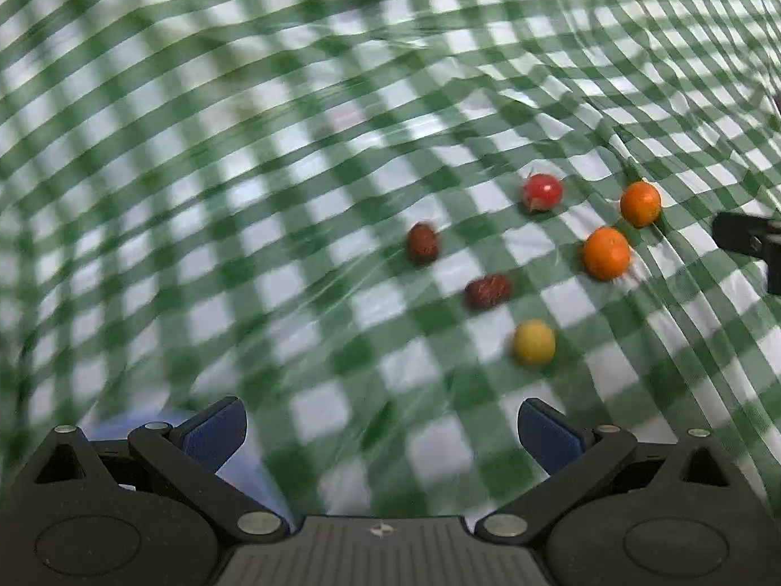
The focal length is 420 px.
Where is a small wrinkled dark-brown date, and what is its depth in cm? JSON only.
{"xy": [489, 291], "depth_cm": 26.9}
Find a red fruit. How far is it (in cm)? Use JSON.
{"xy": [542, 192], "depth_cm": 30.8}
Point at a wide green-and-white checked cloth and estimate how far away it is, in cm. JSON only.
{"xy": [201, 130], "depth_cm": 38.7}
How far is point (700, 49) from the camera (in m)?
0.41
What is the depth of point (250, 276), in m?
0.32
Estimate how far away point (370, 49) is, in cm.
40.3
